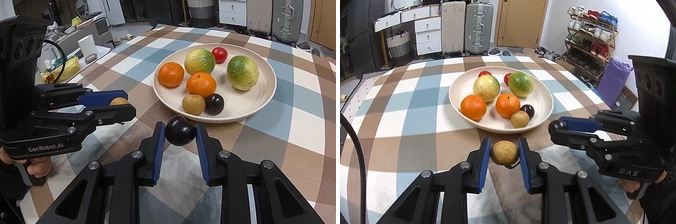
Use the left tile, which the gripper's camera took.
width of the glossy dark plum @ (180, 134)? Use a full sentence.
Edge to edge, the glossy dark plum @ (180, 134) spans 2.6 centimeters.
